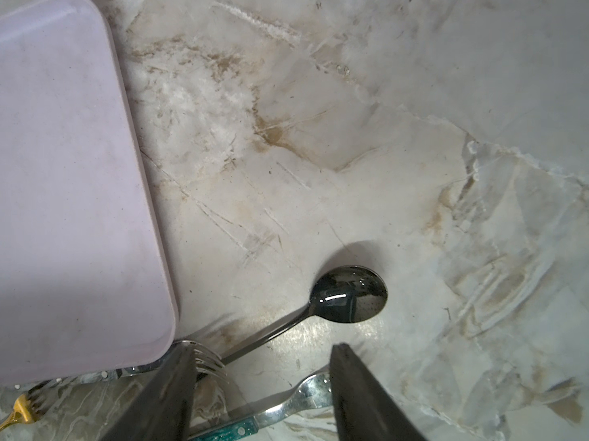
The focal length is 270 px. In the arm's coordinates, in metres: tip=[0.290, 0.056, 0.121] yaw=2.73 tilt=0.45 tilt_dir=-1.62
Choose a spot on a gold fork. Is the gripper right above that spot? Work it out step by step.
Gold fork: at (28, 411)
Spot straight below the gripper: (290, 270)
Gap right in the image ~ -0.234 m
Gap up in the image ~ -0.132 m
Image right, in the arm's axes = (cos(yaw), sin(yaw)) = (cos(2.73), sin(2.73)) = (-0.916, 0.400)
Image up, in the arm's axes = (-sin(yaw), cos(yaw)) = (-0.400, -0.916)
Move = gap right * image right + gap up * image up = -0.234 * (-0.916, 0.400) + (-0.132) * (-0.400, -0.916) = (0.267, 0.027) m
New position = tip + move = (0.290, 0.056) + (0.267, 0.027) = (0.557, 0.083) m
Distance to move = sqrt(0.267**2 + 0.027**2) = 0.268 m
Lined up (within 0.02 m)? 0.268 >= 0.02, so no
